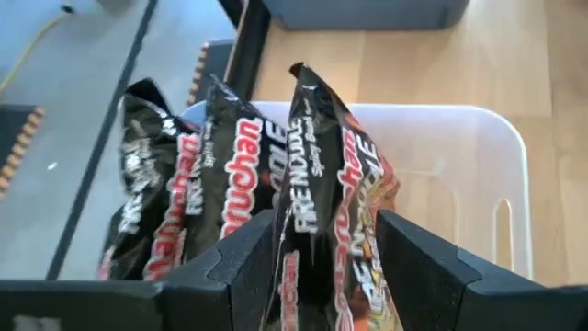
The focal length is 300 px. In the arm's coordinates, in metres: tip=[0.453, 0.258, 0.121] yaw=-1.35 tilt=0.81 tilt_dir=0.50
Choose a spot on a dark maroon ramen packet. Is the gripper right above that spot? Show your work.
Dark maroon ramen packet: at (237, 170)
Going straight down, the gripper lands at: (331, 229)
Error right in the image ≈ -0.042 m
Error up in the image ≈ 0.029 m
Image right, in the arm's axes = (cos(yaw), sin(yaw)) = (cos(-1.35), sin(-1.35)) = (0.219, -0.976)
Image up, in the arm's axes = (-sin(yaw), cos(yaw)) = (0.976, 0.219)
Move = error right × image right + error up × image up = -0.042 × (0.219, -0.976) + 0.029 × (0.976, 0.219) = (0.019, 0.047) m
New position = tip + move = (0.453, 0.258) + (0.019, 0.047) = (0.472, 0.305) m
Distance to move = √(0.019² + 0.047²) = 0.051 m
Lined up (within 0.02 m)? 0.051 ≥ 0.02, so no
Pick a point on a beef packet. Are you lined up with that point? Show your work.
Beef packet: at (160, 146)
Going straight down, the gripper lands at: (331, 229)
Error right in the image ≈ -0.081 m
Error up in the image ≈ 0.043 m
Image right, in the arm's axes = (cos(yaw), sin(yaw)) = (cos(-1.35), sin(-1.35)) = (0.219, -0.976)
Image up, in the arm's axes = (-sin(yaw), cos(yaw)) = (0.976, 0.219)
Move = error right × image right + error up × image up = -0.081 × (0.219, -0.976) + 0.043 × (0.976, 0.219) = (0.024, 0.088) m
New position = tip + move = (0.453, 0.258) + (0.024, 0.088) = (0.477, 0.346) m
Distance to move = √(0.024² + 0.088²) = 0.091 m
Lined up (within 0.02 m)? 0.091 ≥ 0.02, so no
